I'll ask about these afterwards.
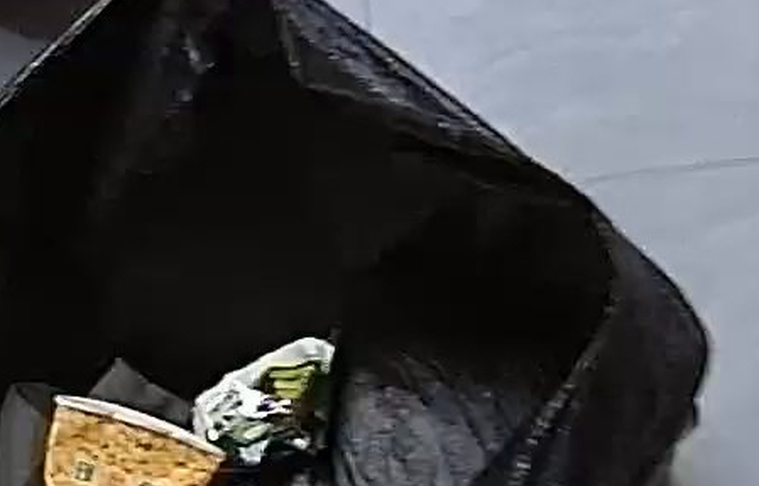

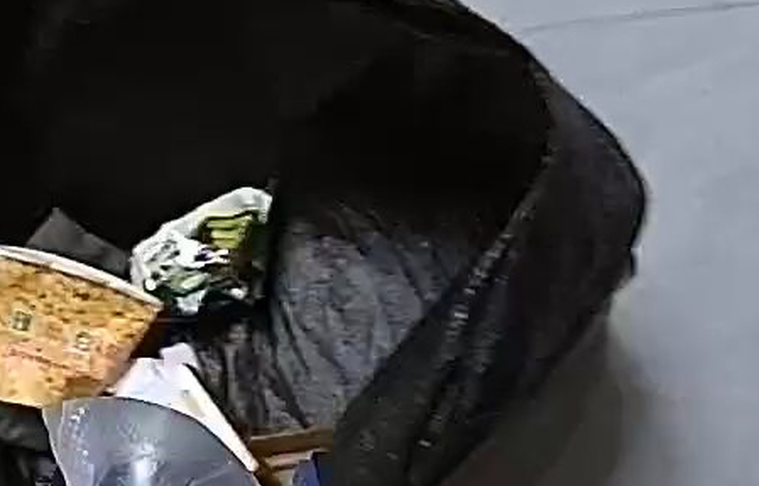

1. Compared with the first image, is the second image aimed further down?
yes
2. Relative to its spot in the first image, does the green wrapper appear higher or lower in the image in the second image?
higher
